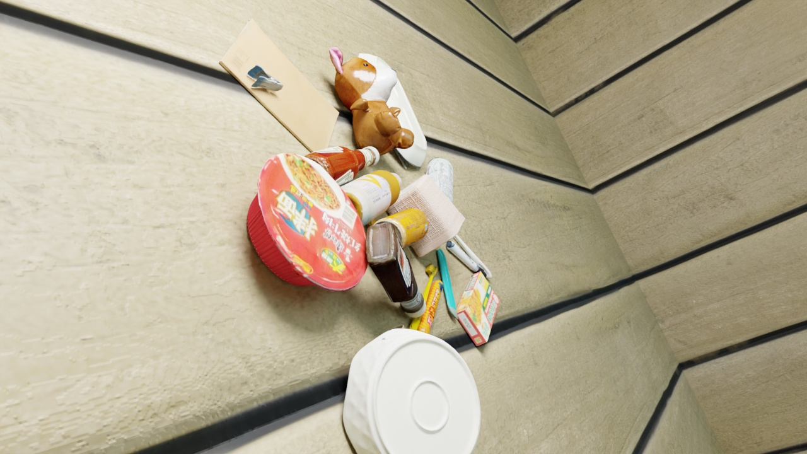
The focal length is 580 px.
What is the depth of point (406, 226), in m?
0.901
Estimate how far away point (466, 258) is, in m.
1.176
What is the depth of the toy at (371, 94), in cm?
104.5
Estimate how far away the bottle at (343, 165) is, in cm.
91.7
